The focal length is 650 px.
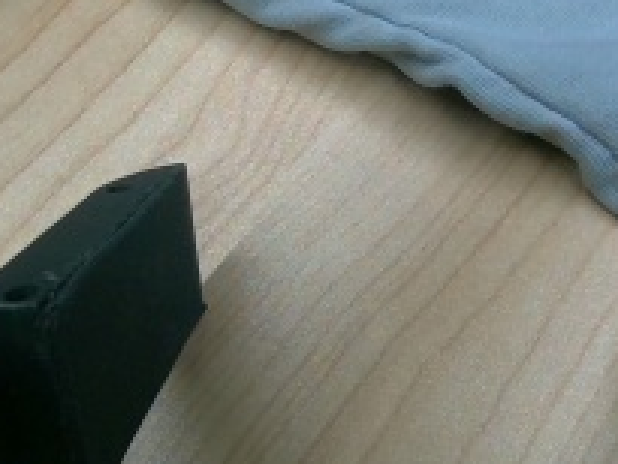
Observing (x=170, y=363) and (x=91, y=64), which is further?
(x=91, y=64)

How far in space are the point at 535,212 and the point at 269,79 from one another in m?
0.05

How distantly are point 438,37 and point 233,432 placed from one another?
0.07 m

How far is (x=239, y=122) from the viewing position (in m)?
0.12

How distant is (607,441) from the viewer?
0.09 m

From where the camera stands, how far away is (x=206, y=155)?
0.383 feet

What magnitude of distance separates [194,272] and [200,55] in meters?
0.05

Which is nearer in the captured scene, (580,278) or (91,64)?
(580,278)

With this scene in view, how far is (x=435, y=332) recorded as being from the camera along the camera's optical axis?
0.10 meters

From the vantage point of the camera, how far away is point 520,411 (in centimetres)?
9.4

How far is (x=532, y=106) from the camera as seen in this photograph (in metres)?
0.11

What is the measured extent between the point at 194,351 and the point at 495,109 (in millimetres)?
63

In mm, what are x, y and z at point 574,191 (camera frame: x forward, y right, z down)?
(107, 46, -7)

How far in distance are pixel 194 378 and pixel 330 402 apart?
0.068 ft

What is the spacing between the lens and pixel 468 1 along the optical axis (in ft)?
0.36

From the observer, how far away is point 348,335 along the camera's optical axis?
0.332ft

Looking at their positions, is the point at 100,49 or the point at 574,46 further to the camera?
the point at 100,49

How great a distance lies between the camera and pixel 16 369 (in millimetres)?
66

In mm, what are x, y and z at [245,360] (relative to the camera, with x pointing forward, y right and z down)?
(102, -9, 19)

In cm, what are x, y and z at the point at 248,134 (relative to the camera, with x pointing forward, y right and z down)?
(11.7, -1.0, -1.7)
